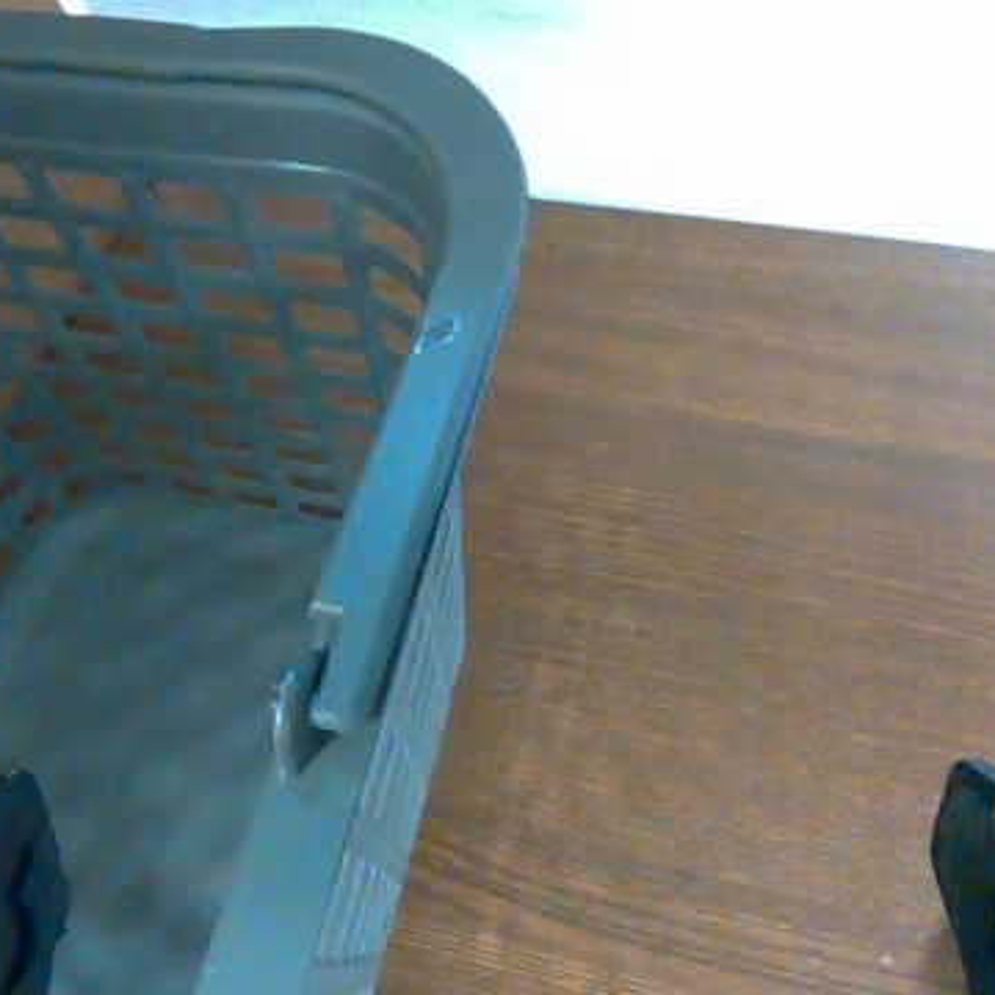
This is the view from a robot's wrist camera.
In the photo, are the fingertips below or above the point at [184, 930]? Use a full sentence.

The fingertips appear above the point at [184, 930] in the photo.

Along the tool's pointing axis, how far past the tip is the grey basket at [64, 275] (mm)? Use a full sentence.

The approach-axis offset between the TCP and the grey basket is 284 mm.

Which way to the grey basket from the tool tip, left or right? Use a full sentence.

For alignment with the grey basket, the direction of travel is left.

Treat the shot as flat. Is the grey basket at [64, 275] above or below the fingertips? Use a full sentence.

The grey basket at [64, 275] appears above the fingertips in the shot.

